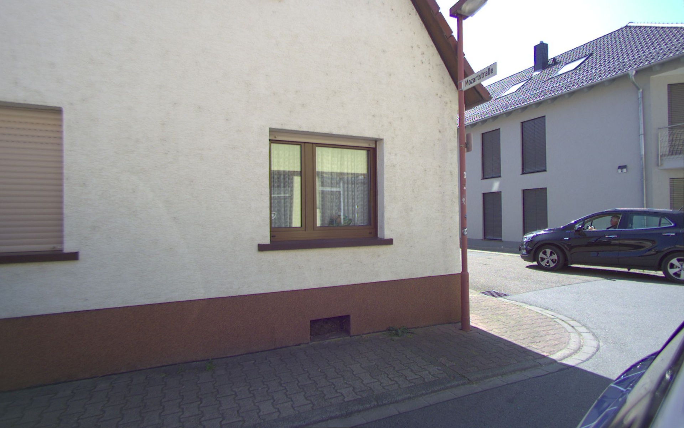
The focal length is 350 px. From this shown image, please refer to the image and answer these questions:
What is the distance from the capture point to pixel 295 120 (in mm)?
4277

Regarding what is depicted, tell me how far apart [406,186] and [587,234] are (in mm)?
6745

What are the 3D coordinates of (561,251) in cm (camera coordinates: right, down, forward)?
(583, 103, 921)

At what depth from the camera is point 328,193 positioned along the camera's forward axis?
4.91 m

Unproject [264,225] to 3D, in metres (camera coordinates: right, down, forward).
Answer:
(-0.84, 0.18, 4.09)

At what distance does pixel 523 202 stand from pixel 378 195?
13.0 meters

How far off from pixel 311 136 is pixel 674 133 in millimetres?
12760

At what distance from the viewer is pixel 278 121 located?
418cm

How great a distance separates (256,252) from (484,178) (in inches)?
620

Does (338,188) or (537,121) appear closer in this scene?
(338,188)

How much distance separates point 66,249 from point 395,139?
153 inches

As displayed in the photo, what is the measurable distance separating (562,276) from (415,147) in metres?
5.89

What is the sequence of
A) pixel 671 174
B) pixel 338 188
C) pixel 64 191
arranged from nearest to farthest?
pixel 64 191, pixel 338 188, pixel 671 174

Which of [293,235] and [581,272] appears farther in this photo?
[581,272]

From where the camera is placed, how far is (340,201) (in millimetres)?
5088

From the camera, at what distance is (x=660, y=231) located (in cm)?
802

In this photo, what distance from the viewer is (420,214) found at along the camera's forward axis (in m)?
5.02

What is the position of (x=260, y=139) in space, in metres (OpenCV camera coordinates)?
(-0.89, -0.78, 4.10)

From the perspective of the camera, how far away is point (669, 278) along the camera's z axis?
26.9 feet

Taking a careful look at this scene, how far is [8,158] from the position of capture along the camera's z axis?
3.28m

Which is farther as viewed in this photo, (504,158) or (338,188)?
(504,158)

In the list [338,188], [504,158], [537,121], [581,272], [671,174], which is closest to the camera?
[338,188]

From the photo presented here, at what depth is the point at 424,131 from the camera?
5.09m
